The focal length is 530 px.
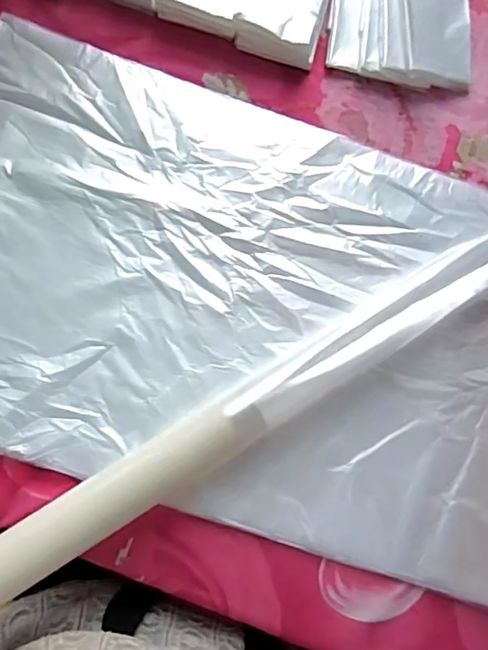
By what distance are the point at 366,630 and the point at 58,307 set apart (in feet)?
1.078

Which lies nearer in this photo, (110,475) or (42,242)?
(110,475)

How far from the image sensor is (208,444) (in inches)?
13.94

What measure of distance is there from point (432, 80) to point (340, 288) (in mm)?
189

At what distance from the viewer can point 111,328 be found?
0.398 meters

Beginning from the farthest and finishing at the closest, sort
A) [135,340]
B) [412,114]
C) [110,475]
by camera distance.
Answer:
[412,114], [135,340], [110,475]

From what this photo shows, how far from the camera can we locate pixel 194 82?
43.6cm

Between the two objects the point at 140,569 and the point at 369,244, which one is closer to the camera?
the point at 140,569

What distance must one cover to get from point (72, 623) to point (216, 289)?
0.269 metres

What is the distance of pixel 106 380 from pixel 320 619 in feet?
0.768

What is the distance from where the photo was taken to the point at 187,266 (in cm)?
40.7

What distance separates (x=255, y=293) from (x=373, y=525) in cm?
19.3

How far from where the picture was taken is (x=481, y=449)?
0.402 meters

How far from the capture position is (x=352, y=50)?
443 mm

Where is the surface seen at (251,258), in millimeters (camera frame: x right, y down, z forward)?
(6, -49, 412)

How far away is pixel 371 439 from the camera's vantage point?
39.7 cm

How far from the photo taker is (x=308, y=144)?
0.428 meters

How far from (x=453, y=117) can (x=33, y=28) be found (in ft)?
1.124

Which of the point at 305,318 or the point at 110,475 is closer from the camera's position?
the point at 110,475

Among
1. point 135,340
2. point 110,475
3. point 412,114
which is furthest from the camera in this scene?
point 412,114

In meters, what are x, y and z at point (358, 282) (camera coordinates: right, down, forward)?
(0.090, -0.032, 0.415)

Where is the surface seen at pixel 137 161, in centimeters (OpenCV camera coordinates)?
(-8.1, -12.4, 41.7)

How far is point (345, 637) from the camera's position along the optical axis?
37.9cm
